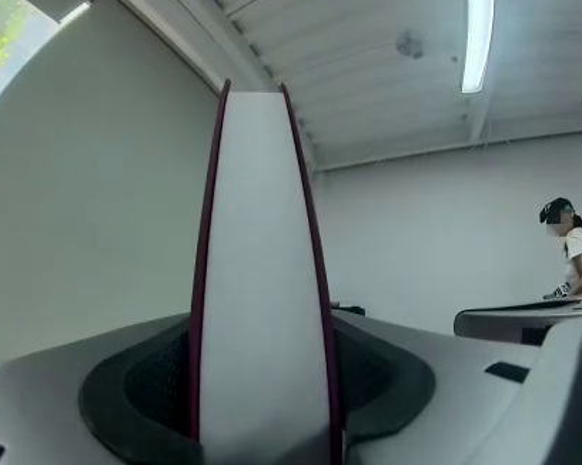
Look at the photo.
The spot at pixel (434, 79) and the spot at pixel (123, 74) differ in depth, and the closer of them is the spot at pixel (123, 74).
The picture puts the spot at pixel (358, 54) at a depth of 1.40 m.
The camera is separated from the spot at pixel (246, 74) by 1.46 m.
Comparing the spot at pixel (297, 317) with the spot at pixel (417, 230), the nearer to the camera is the spot at pixel (297, 317).
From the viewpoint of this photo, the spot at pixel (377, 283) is 2.24 m away.
